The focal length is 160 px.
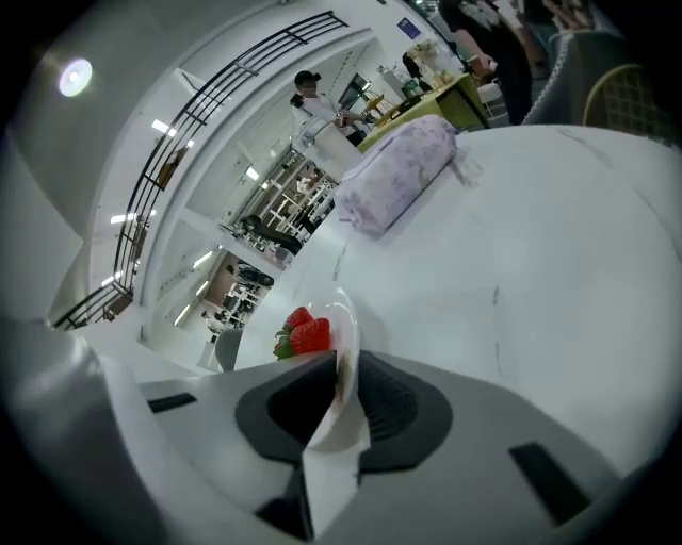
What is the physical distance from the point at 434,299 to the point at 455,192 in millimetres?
133

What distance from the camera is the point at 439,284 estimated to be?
120 millimetres

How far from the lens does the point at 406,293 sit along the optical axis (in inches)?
5.52

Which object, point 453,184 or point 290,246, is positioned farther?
point 290,246

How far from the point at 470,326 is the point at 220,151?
136.57 inches

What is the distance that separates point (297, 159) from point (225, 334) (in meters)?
3.014

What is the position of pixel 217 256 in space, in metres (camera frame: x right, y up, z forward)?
(-4.170, 0.543, 4.492)

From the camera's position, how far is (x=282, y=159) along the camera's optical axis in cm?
251.0

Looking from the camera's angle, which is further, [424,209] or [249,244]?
[249,244]

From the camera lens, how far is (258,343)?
0.357 m

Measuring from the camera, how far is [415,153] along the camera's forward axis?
156 mm

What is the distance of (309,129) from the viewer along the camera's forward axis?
9.93 inches

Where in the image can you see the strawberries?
(304, 335)

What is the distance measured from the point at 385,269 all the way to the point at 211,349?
234.1cm

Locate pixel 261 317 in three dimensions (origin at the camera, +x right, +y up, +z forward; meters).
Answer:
(-0.247, -0.135, 0.440)

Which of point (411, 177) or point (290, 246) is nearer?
point (411, 177)

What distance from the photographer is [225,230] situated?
2370mm

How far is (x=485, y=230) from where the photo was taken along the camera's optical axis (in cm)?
10.8
